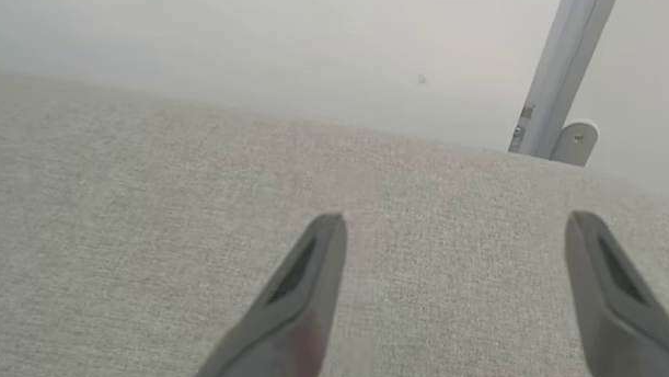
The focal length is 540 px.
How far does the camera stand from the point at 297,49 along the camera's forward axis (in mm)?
504

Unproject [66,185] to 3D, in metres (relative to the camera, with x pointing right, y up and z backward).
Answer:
(-0.131, 0.002, -0.300)

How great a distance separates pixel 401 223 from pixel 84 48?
369 millimetres

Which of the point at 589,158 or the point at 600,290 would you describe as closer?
the point at 600,290

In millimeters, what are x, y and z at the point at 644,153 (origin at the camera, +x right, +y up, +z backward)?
(371, 42, -594)

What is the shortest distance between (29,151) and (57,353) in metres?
0.132

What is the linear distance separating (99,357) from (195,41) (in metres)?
0.344

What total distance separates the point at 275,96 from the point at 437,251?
29.9 cm

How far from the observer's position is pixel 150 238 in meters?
0.277

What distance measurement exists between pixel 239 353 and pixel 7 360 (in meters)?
0.188

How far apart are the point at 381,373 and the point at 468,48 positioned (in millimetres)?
340

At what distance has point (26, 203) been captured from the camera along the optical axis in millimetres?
287

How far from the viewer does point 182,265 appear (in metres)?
0.266

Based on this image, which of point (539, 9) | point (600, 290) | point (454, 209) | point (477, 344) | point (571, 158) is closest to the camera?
point (600, 290)

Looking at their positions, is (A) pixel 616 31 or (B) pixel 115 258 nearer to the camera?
(B) pixel 115 258

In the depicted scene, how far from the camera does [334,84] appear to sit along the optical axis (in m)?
0.523

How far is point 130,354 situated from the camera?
0.759ft

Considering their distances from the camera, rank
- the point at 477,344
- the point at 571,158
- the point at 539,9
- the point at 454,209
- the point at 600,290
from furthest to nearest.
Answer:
the point at 571,158 > the point at 539,9 > the point at 454,209 > the point at 477,344 > the point at 600,290

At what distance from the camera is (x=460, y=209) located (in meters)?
0.318

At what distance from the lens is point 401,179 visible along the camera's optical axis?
13.14 inches

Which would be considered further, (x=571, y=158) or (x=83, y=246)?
(x=571, y=158)

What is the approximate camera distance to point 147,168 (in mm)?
317

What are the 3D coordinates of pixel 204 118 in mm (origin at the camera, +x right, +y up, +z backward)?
(-80, 44, -363)
